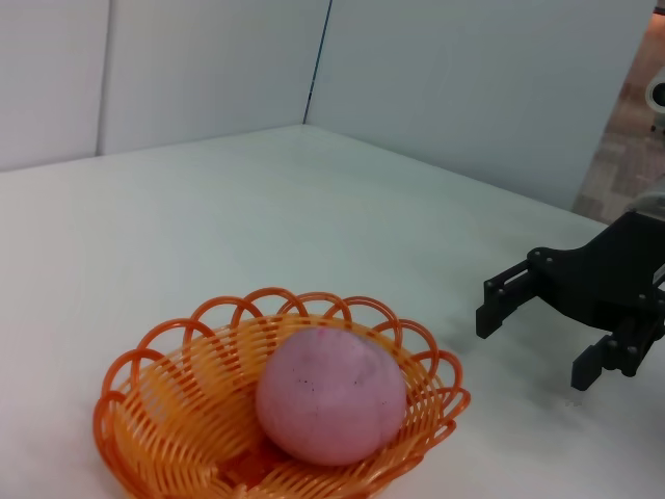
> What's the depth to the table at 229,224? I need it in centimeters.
In camera coordinates, the table at 229,224 has a depth of 48.7 cm.
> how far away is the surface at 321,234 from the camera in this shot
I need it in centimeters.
The picture puts the surface at 321,234 at a depth of 51.3 cm.
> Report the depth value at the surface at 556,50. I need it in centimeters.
The distance from the camera to the surface at 556,50 is 73.0 cm.
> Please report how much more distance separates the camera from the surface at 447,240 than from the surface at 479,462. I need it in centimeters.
Relative to the surface at 479,462, the surface at 447,240 is further back by 26.6 cm.
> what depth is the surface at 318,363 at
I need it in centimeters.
Judging by eye, the surface at 318,363 is 25.2 cm from the camera.
